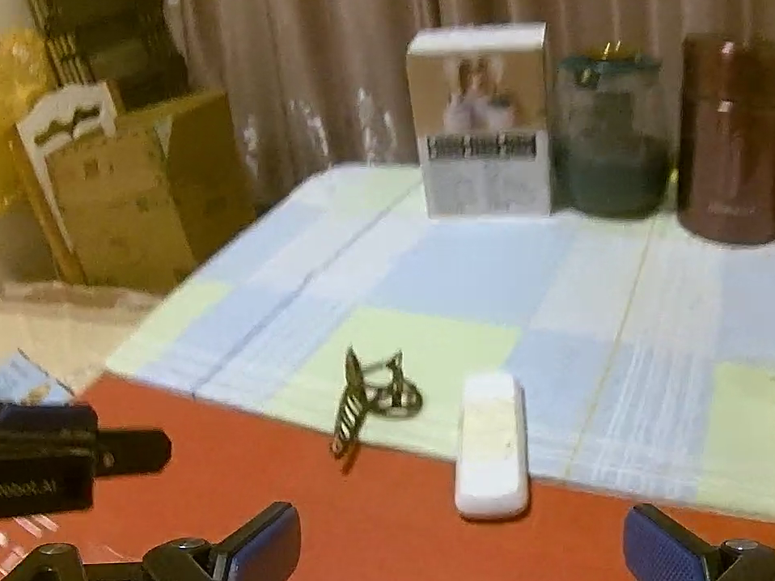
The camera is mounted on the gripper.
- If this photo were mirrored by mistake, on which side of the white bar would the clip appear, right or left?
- right
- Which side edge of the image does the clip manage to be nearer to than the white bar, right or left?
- left
